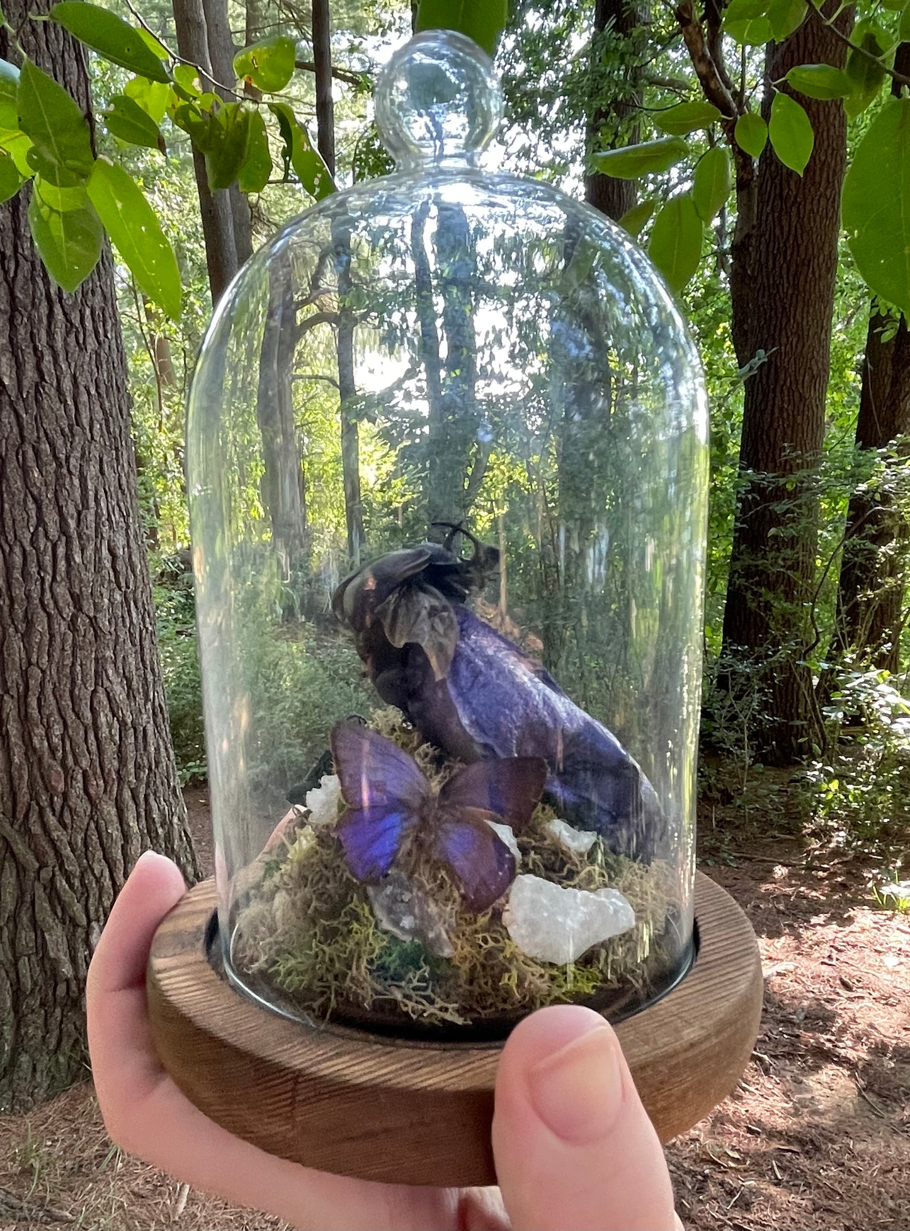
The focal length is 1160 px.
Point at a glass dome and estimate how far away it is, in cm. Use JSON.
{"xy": [453, 592], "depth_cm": 24.4}
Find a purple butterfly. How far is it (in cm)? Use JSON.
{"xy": [428, 814], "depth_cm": 21.4}
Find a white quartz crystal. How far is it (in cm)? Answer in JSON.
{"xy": [562, 918], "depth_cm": 20.8}
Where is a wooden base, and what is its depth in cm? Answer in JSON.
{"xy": [427, 1080], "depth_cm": 17.9}
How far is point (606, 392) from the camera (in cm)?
25.4
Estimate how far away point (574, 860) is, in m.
0.221
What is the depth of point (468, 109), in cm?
23.4
